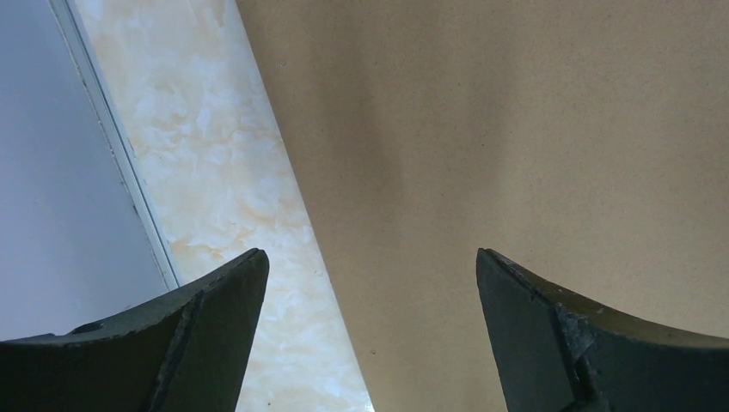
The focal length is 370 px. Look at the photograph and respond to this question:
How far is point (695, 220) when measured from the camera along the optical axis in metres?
0.20

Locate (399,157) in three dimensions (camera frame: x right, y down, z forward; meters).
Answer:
(0.016, -0.027, 0.209)

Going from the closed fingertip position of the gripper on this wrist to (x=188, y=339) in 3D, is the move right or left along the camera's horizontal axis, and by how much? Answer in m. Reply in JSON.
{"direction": "left", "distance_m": 0.041}

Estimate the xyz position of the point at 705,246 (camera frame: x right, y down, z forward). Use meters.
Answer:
(0.183, 0.022, 0.201)

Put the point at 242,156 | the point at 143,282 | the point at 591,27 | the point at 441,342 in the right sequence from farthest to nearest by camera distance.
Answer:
the point at 143,282
the point at 441,342
the point at 242,156
the point at 591,27

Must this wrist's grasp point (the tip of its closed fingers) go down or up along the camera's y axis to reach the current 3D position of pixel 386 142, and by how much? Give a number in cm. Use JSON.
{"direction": "up", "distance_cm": 5.4}

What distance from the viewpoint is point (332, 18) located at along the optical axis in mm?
187

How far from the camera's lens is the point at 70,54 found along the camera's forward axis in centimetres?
26.2

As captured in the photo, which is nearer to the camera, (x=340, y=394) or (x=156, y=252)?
(x=340, y=394)

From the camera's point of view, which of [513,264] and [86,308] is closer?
[513,264]

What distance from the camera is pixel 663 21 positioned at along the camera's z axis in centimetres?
16.7

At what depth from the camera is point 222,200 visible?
0.24 metres

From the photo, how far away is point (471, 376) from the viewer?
0.843ft

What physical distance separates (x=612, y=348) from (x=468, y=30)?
16.0cm

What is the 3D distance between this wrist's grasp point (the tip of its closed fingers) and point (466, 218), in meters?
0.09

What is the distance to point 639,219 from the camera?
20.1cm

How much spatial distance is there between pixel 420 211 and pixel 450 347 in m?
0.10

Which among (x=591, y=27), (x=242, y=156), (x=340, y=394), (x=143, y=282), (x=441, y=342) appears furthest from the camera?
(x=143, y=282)

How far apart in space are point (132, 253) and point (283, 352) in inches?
5.93

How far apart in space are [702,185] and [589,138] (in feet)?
0.21

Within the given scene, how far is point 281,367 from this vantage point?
0.933 ft

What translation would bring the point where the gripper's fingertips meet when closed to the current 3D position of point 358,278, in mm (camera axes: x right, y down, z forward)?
(-8, 28, 93)

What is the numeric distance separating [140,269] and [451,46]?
297 mm

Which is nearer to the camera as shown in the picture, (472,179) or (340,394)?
(472,179)

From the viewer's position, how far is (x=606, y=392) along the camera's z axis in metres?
0.07

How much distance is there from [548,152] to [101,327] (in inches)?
7.84

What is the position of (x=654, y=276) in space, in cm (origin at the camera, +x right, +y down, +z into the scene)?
(16.4, 4.1, 21.2)
